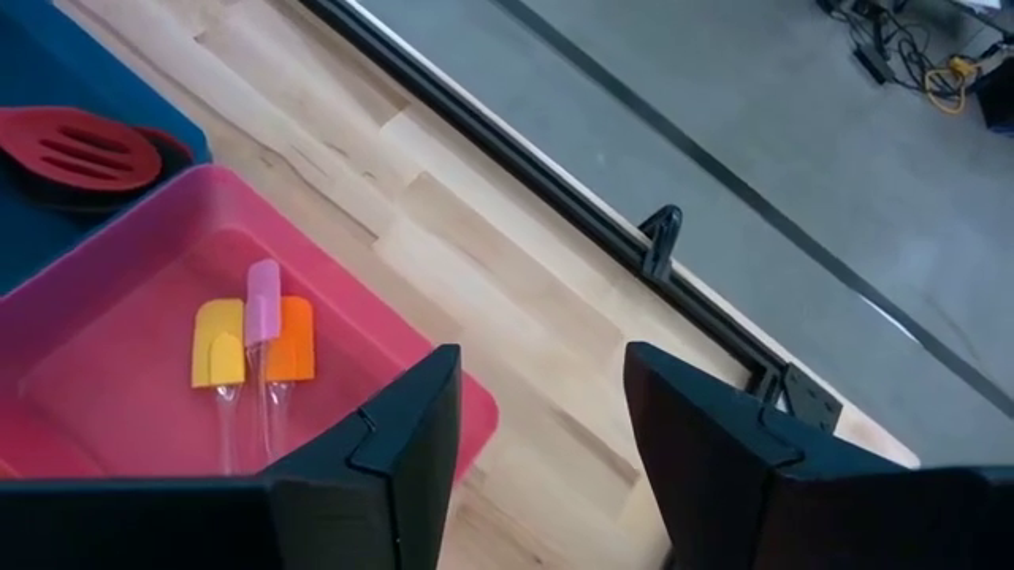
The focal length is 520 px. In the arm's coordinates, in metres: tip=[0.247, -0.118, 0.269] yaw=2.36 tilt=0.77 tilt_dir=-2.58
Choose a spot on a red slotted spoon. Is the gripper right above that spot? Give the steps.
Red slotted spoon: at (80, 149)
Going straight down, the gripper lands at: (431, 452)
Offset right in the picture ≈ -0.248 m
Offset up in the picture ≈ 0.182 m
Picture right, in the arm's axes = (cos(yaw), sin(yaw)) = (cos(2.36), sin(2.36)) = (-0.710, 0.704)
Picture up, in the arm's axes = (-sin(yaw), cos(yaw)) = (-0.704, -0.710)
Move = offset right · picture right + offset up · picture up = -0.248 · (-0.710, 0.704) + 0.182 · (-0.704, -0.710) = (0.048, -0.304) m
Target = tip + move = (0.247, -0.118) + (0.048, -0.304) = (0.295, -0.422) m
Distance to move = √(0.048² + (-0.304)²) = 0.308 m
Lined up (within 0.02 m)? 0.308 ≥ 0.02, so no
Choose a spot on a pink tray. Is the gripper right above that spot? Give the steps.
Pink tray: at (106, 417)
Going straight down, the gripper lands at: (431, 452)
Offset right in the picture ≈ -0.206 m
Offset up in the picture ≈ 0.016 m
Picture right, in the arm's axes = (cos(yaw), sin(yaw)) = (cos(2.36), sin(2.36)) = (-0.710, 0.704)
Picture up, in the arm's axes = (-sin(yaw), cos(yaw)) = (-0.704, -0.710)
Move = offset right · picture right + offset up · picture up = -0.206 · (-0.710, 0.704) + 0.016 · (-0.704, -0.710) = (0.135, -0.156) m
Target = tip + move = (0.247, -0.118) + (0.135, -0.156) = (0.382, -0.274) m
Distance to move = √(0.135² + (-0.156)²) = 0.206 m
Lined up (within 0.02 m)? 0.206 ≥ 0.02, so no
